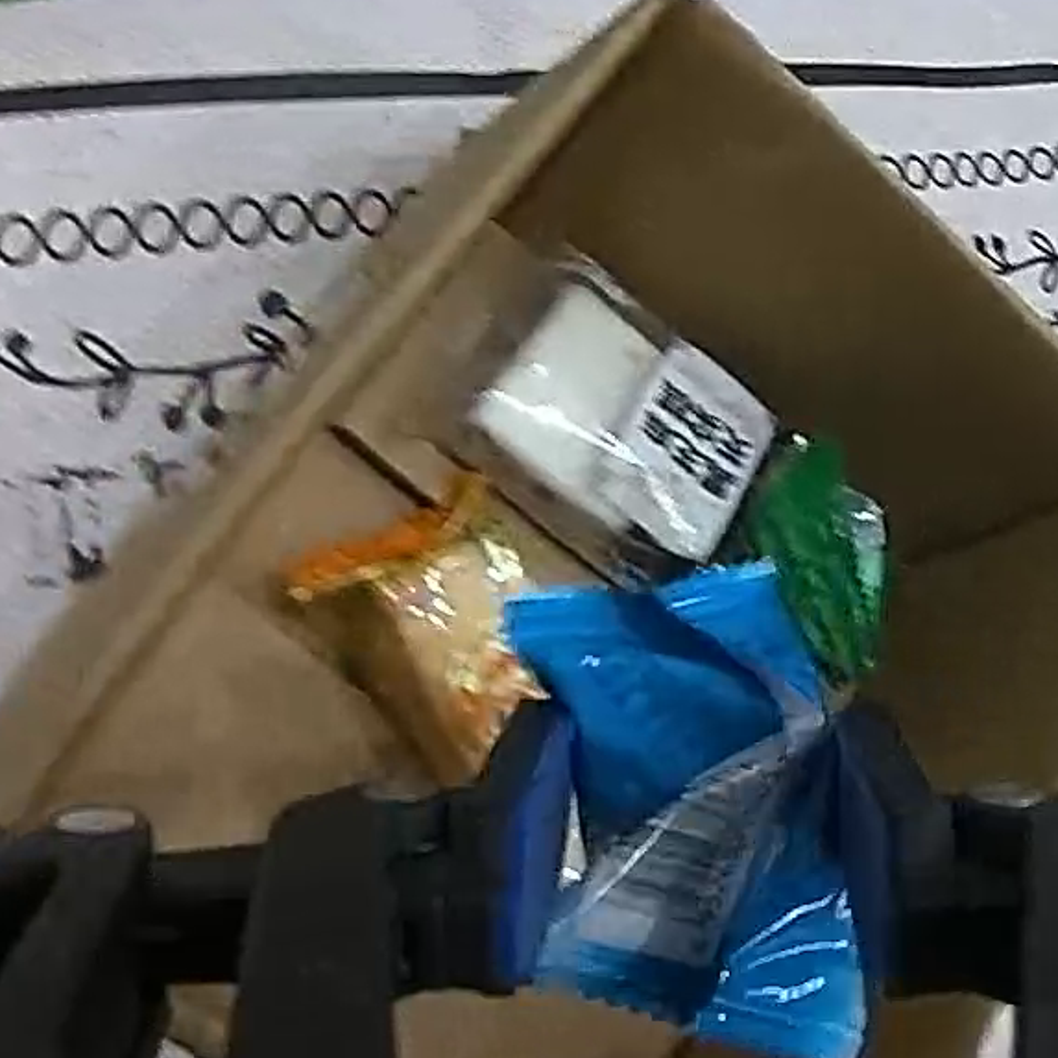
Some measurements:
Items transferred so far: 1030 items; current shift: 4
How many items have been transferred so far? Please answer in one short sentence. So far, 1030 items have been transferred.
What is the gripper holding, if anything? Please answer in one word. Packet
I'm about to grab the white block near (602, 403). How wide is it? 59 mm
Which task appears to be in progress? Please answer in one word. Sorting
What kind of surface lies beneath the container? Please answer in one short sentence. It is a white surface with black leafy sprigs, looped chains and lines.
